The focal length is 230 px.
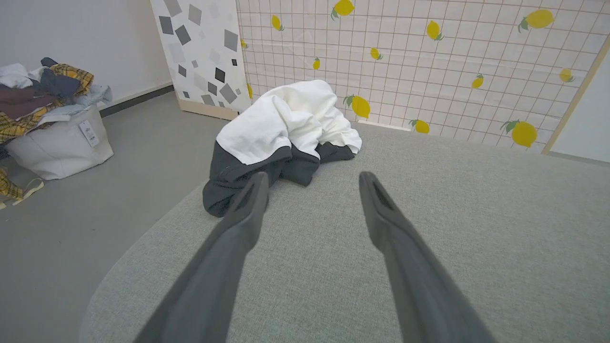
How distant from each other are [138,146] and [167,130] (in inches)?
6.84

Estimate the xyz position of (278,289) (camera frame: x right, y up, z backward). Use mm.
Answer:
(-24, -120, -219)

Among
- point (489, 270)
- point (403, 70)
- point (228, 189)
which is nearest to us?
point (489, 270)

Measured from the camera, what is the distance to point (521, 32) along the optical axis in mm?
668

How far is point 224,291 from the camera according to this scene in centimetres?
6.5

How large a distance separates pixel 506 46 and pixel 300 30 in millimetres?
707

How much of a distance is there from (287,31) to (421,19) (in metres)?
0.501

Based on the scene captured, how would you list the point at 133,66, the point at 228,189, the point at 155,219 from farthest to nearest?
the point at 133,66 → the point at 155,219 → the point at 228,189

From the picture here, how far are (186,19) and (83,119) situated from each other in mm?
639

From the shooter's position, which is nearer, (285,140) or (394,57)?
(285,140)

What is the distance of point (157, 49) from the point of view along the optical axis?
1.575 m

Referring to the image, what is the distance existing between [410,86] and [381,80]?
0.108 meters

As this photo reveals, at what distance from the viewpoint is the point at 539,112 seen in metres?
0.748

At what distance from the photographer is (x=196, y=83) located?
4.239ft

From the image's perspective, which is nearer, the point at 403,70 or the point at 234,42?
the point at 403,70

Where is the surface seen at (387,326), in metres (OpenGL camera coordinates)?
(0.070, -0.137, -0.190)

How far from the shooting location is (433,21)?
0.744 meters

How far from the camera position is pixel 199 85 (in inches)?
50.68

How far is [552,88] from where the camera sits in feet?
2.302

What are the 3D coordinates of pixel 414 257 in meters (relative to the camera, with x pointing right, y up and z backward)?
(0.031, -0.027, -0.065)

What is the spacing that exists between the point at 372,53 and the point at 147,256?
909mm

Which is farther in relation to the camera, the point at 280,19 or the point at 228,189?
the point at 280,19

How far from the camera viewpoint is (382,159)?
0.377m
